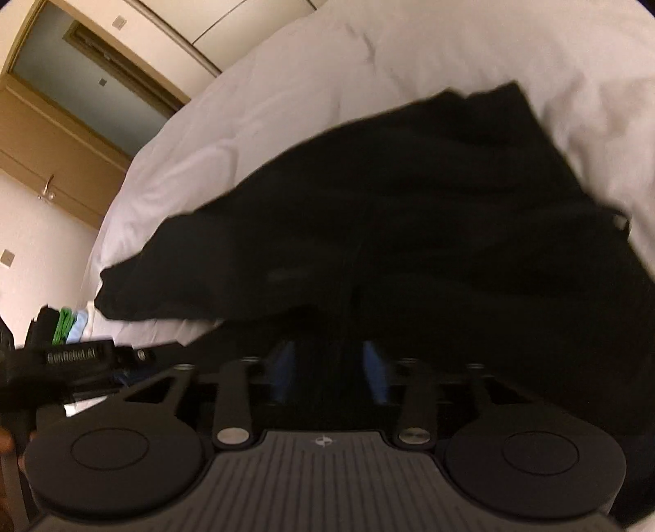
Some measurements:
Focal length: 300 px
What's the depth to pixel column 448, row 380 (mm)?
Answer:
Close to 83 mm.
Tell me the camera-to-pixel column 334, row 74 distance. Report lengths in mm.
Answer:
Close to 441 mm.
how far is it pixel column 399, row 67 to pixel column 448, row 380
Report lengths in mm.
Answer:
Somewhere around 420 mm.
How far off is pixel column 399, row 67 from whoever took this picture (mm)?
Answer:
Depth: 340 mm.
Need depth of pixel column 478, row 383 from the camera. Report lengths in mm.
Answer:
Its depth is about 77 mm.
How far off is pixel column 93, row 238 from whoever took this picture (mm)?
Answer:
1577 mm.
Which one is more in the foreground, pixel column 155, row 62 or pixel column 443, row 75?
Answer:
It's pixel column 443, row 75.
